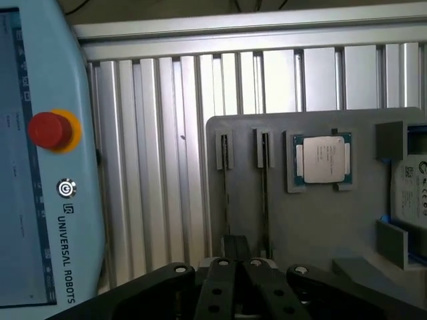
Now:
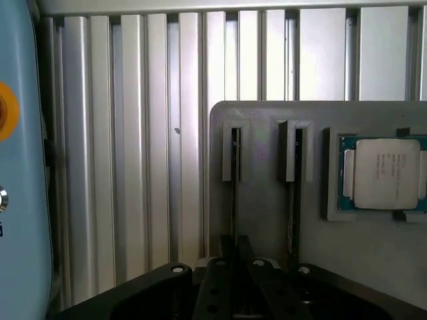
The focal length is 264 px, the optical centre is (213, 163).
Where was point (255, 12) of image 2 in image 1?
[233, 54]
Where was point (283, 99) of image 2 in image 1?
[255, 112]
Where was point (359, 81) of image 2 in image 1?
[305, 97]
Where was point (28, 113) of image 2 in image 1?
[86, 131]
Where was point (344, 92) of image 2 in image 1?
[296, 105]
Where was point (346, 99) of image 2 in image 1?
[298, 110]
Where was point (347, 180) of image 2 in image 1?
[298, 165]
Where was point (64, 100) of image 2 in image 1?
[101, 120]
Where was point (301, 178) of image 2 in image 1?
[267, 165]
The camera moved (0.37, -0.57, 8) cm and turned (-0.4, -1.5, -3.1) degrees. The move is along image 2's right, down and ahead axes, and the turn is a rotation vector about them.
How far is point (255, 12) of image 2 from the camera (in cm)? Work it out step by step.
Same point in image 1: (233, 54)
Lens distortion: small
Corrected for the turn = (233, 54) rotated by (0.4, 1.5, 3.1) degrees = (246, 53)
Parallax in y = 53 − 12 = 41 px
Pixels from centre = 53 − 163 = -110 px
Depth = (focal length × move down − pixels from centre × move ahead) / parallax = (264 × (-0.57) − (-110) × 8) / 41 = (-150.48 − (-880)) / 41 = 729.52 / 41 = 17.8 cm
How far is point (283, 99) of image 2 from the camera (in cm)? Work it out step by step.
Same point in image 1: (255, 112)
Lens distortion: small
Corrected for the turn = (255, 112) rotated by (0.4, 1.5, 3.1) degrees = (265, 112)
Parallax in x = 265 − 283 = -18 px
Pixels from centre = 265 − 213 = 52 px
Depth = (focal length × move right − pixels from centre × move ahead) / parallax = (264 × 0.37 − 52 × 8) / (-18) = (97.68 − 416) / (-18) = -318.32 / (-18) = 17.7 cm
